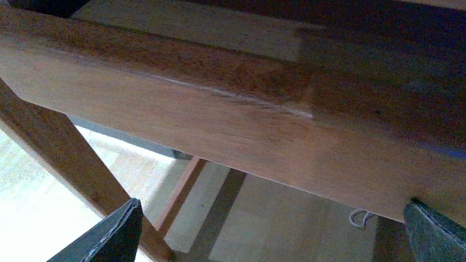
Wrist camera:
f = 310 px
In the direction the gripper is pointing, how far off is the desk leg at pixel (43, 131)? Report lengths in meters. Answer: Still 0.193 m.
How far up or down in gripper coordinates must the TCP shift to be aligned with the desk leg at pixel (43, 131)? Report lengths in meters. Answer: You'd move 0.074 m down.
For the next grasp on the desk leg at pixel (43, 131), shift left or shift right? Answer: Left for the desk leg at pixel (43, 131).
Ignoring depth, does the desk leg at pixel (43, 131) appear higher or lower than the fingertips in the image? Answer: In the image, the desk leg at pixel (43, 131) appears higher than the fingertips.
